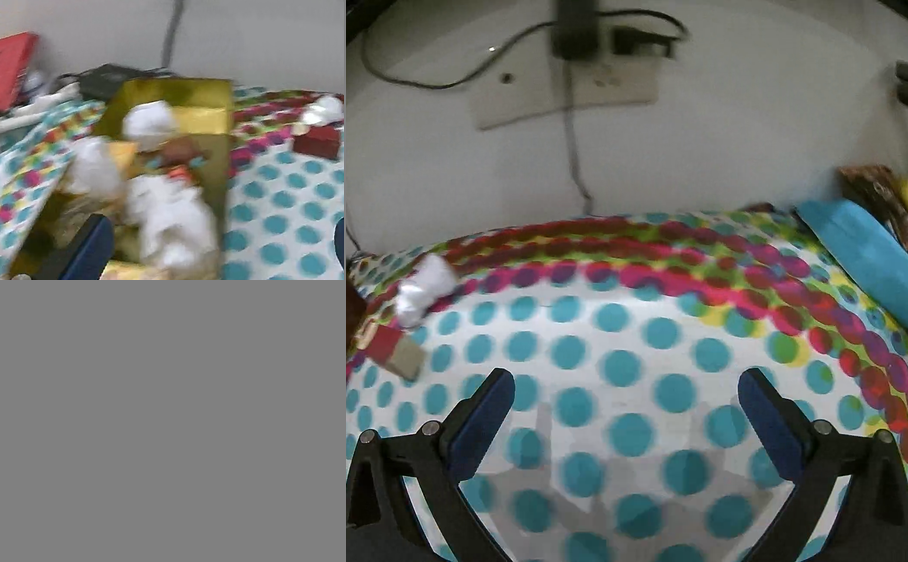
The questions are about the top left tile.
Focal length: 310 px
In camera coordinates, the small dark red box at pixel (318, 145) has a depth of 33.6 centimetres.
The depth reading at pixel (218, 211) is 29.5 centimetres.
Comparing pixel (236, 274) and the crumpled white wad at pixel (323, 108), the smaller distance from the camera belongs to pixel (236, 274).
